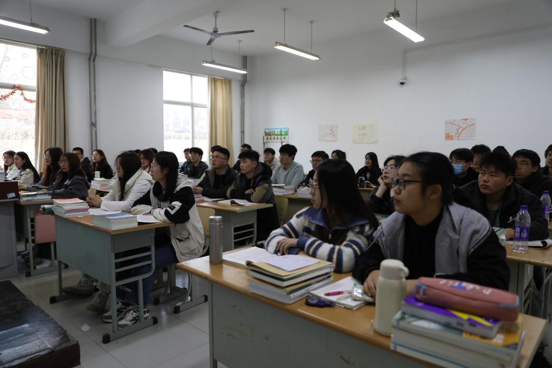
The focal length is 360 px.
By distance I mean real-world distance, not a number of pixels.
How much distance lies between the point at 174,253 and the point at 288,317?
172cm

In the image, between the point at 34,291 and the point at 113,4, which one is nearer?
the point at 34,291

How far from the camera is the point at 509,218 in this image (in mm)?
2328

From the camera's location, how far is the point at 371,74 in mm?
7309

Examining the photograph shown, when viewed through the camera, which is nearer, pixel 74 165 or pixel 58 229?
pixel 58 229

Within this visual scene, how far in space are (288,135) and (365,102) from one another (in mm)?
2169

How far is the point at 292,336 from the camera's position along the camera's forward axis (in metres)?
1.37

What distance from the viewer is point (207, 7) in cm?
493

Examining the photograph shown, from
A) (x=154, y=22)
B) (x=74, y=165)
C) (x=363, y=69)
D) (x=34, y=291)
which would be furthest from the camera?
(x=363, y=69)

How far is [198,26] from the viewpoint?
7020mm

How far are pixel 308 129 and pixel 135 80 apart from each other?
155 inches

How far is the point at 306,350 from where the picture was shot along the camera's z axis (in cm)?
133

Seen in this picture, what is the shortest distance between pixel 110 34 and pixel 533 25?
7191 millimetres

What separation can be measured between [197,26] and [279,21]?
1.64 meters

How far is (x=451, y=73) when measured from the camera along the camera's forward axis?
6316 mm

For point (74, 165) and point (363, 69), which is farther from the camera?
point (363, 69)

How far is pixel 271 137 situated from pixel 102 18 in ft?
14.7

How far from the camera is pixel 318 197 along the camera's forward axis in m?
1.79

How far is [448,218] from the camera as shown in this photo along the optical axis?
1.34 meters

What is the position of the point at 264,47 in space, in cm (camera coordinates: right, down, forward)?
(-28, -327, 861)

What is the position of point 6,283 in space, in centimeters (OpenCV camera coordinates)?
(-194, 71, 257)

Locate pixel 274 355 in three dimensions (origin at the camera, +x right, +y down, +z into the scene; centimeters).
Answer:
(-1, 70, 145)

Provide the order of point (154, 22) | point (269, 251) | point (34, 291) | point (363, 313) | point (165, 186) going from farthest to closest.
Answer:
point (154, 22), point (34, 291), point (165, 186), point (269, 251), point (363, 313)
